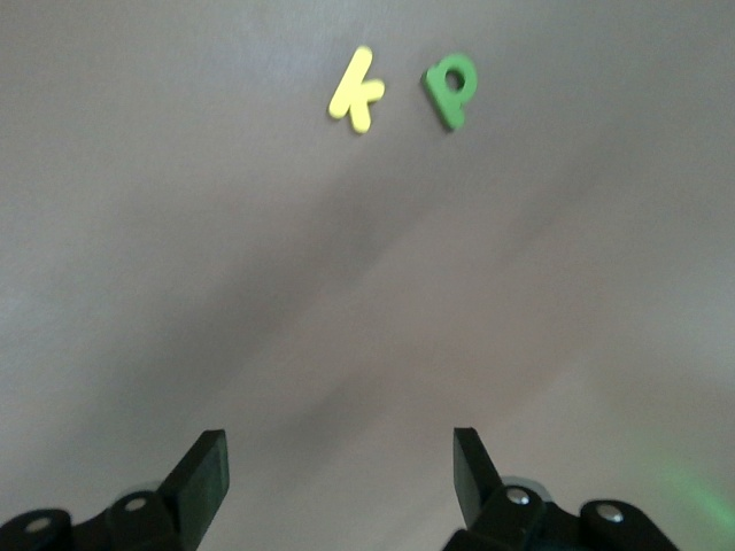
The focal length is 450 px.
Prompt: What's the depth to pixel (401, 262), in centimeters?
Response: Somewhere near 25.2 cm.

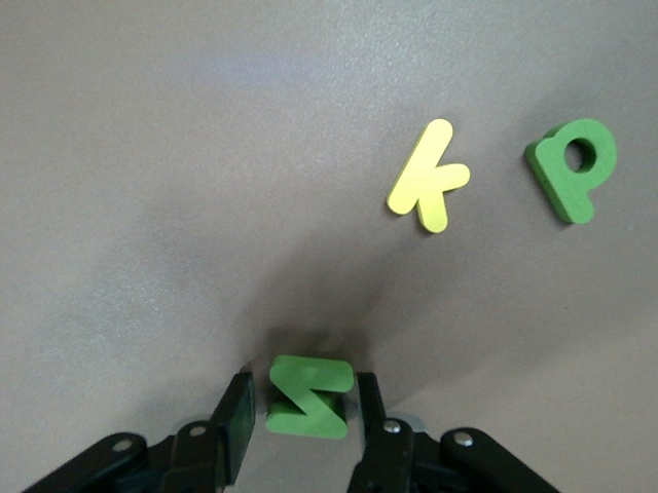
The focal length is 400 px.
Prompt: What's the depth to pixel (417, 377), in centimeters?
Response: Somewhere near 15.5 cm.

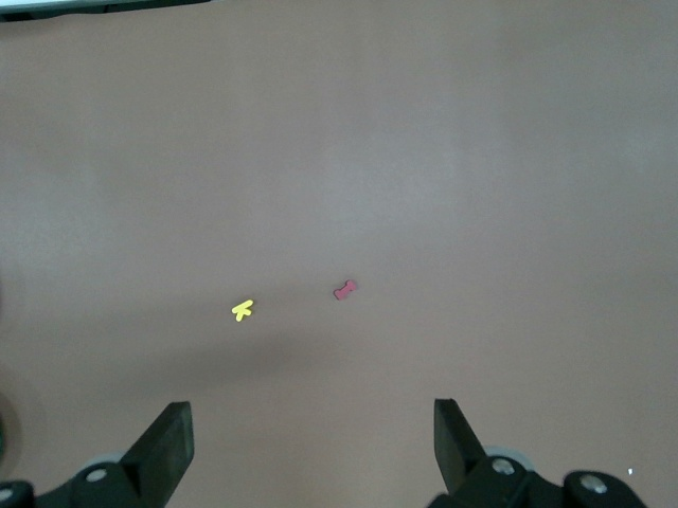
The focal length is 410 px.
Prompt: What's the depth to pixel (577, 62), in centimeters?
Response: Somewhere near 62.3 cm.

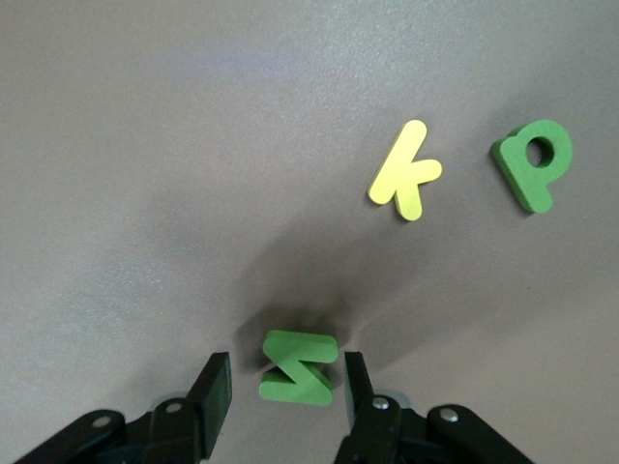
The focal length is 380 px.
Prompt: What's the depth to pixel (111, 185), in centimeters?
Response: Somewhere near 15.1 cm.

